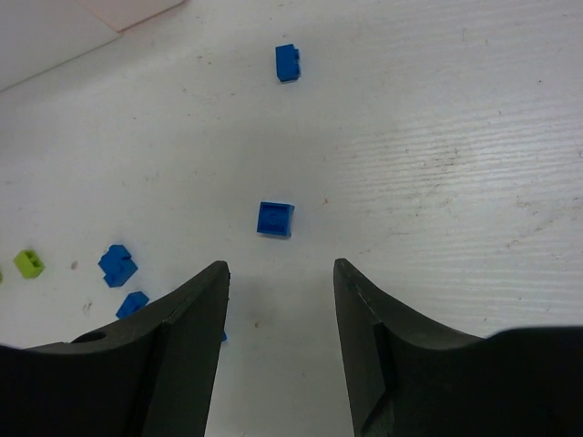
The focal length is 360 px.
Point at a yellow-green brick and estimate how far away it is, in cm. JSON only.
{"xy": [27, 261], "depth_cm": 22.2}
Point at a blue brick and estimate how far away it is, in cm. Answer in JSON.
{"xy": [288, 68], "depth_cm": 18.4}
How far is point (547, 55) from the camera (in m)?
0.16
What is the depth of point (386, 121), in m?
0.18
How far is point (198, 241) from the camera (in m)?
0.20
